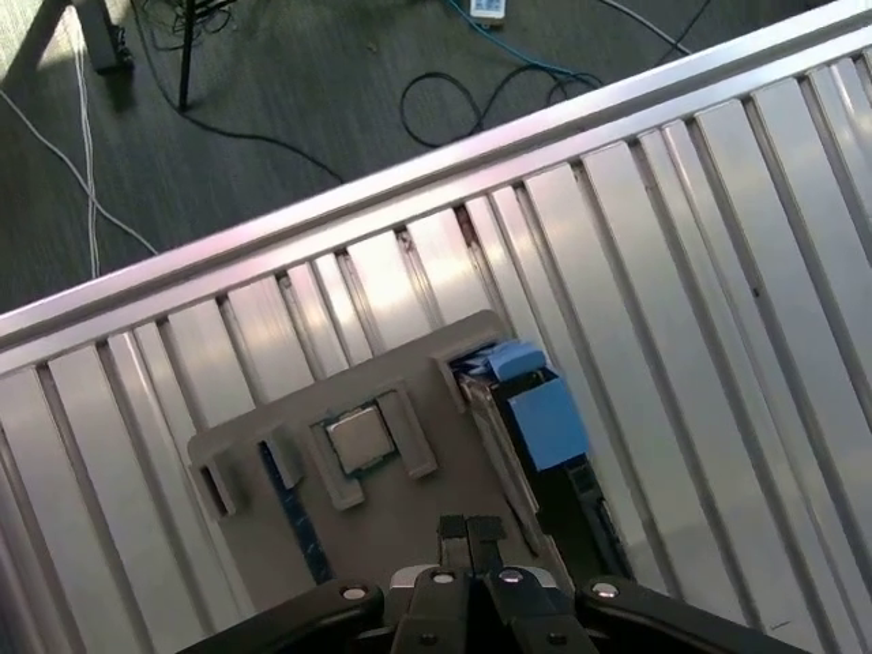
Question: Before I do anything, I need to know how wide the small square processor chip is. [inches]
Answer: Around 1.2in.

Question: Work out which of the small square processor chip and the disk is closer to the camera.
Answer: The disk.

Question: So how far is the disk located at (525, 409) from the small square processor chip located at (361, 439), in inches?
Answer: Around 6.4in.

